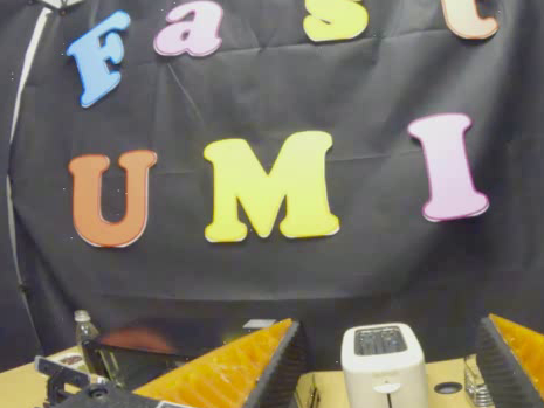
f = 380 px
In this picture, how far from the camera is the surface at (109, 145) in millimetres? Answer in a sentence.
The surface at (109, 145) has a depth from the camera of 1048mm.

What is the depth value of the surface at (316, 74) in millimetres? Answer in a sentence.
The distance between the lens and the surface at (316, 74) is 980mm.

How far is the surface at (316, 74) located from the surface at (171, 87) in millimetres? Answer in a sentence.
Taking depth into account, the surface at (316, 74) and the surface at (171, 87) are 436mm apart.

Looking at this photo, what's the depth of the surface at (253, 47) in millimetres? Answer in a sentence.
From the lens, the surface at (253, 47) is about 1032mm away.

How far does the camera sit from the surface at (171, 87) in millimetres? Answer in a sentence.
In this image, the depth of the surface at (171, 87) is roughly 1060mm.

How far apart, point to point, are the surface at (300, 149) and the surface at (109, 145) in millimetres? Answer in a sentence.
The segment joining the surface at (300, 149) and the surface at (109, 145) has a length of 575mm.

